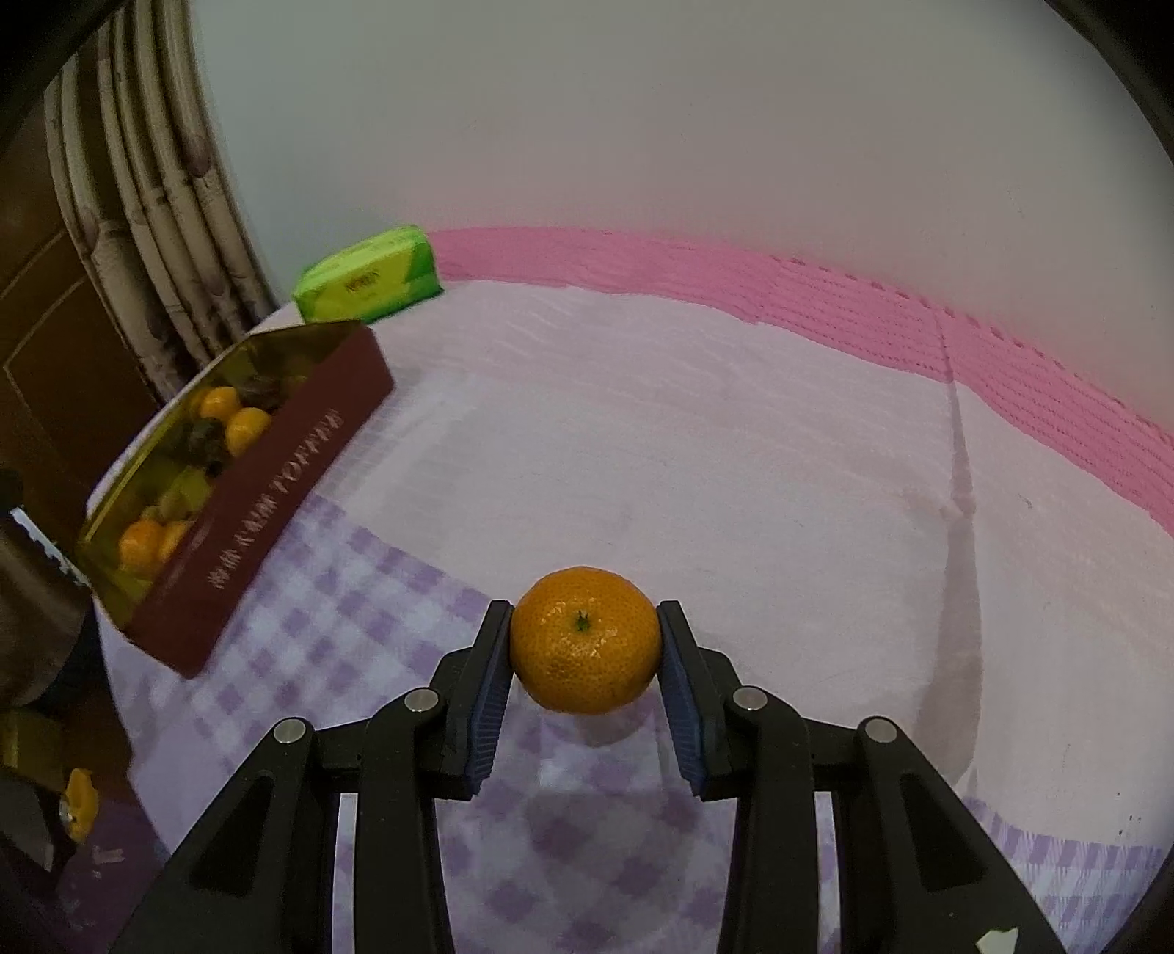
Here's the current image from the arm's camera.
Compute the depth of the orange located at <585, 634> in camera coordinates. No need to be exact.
0.10 m

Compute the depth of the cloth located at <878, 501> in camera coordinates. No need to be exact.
0.18 m

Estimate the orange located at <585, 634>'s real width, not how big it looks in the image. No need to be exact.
0.04 m

